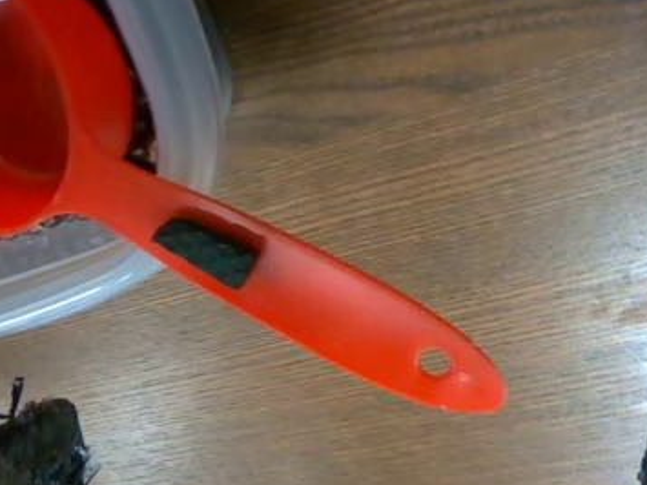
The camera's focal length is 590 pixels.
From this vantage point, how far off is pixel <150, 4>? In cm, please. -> It's about 10.9 centimetres away.
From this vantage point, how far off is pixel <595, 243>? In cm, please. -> It's about 18.2 centimetres away.
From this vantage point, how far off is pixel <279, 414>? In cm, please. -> It's about 23.6 centimetres away.
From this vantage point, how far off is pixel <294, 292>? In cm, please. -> It's about 11.5 centimetres away.
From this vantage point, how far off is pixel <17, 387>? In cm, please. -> It's about 25.8 centimetres away.
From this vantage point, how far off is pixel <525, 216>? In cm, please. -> It's about 18.3 centimetres away.
